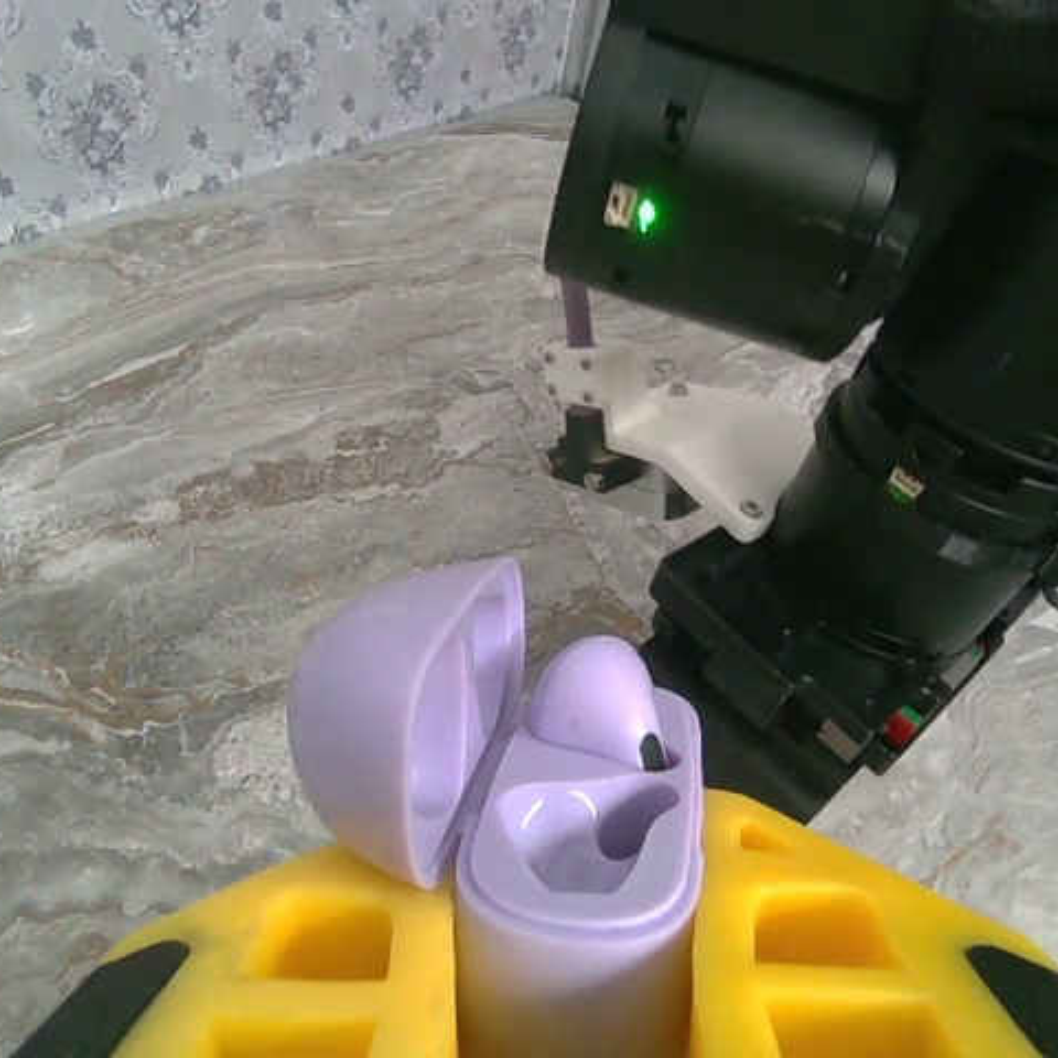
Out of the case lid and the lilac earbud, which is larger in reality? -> the case lid
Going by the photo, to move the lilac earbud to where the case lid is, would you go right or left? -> left
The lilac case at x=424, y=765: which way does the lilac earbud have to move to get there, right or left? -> left
